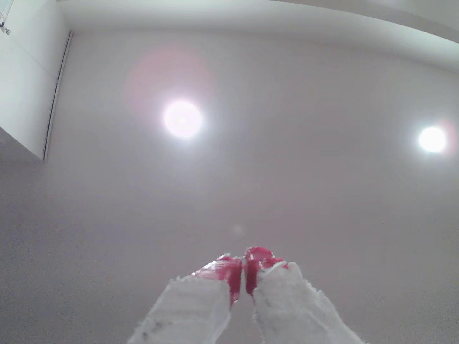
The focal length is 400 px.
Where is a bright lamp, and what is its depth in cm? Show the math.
Location: (182, 119)
Opposite edges: (171, 134), (192, 104)
Size in the image = √((192 − 171)² + (134 − 104)²) = 37 px
True size ≈ 14.3 cm
Depth = focal length × true size / size in the image = 400 × 14.3 / 37 = 154.6 cm
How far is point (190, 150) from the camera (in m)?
1.461
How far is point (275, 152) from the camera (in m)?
1.464
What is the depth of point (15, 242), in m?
1.377
